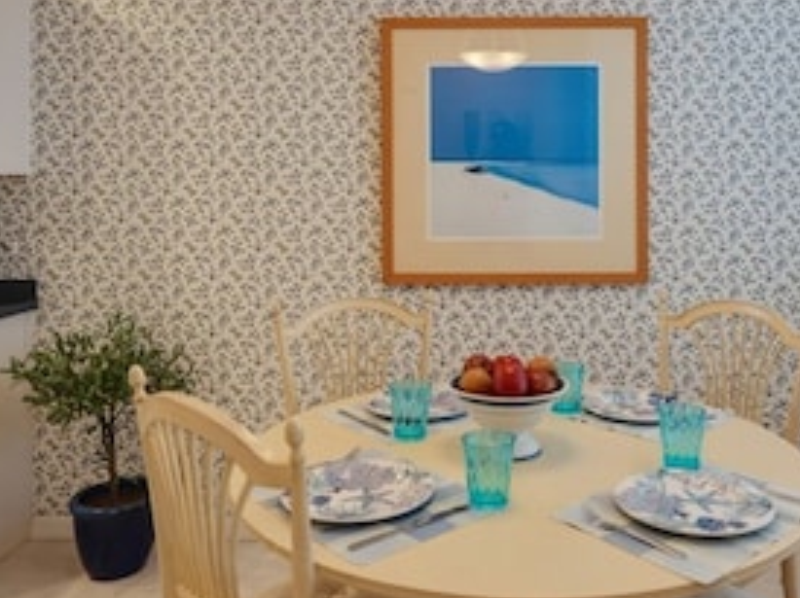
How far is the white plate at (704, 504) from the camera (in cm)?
140.1
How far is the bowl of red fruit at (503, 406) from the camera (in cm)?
155.8
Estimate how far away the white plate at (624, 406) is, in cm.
202.0
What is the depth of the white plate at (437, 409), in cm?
199.8
